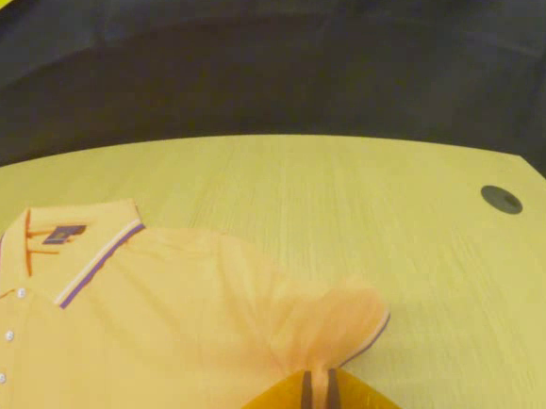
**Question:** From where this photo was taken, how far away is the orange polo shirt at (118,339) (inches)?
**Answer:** 6.2 inches

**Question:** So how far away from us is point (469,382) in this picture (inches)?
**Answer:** 4.4 inches

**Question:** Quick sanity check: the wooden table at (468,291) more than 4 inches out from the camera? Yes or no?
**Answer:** yes

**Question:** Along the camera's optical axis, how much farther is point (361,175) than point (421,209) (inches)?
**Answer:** 2.1 inches

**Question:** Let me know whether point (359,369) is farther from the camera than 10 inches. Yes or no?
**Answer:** no

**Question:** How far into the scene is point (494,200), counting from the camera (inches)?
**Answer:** 9.9 inches

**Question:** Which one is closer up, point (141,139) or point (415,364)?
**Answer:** point (415,364)

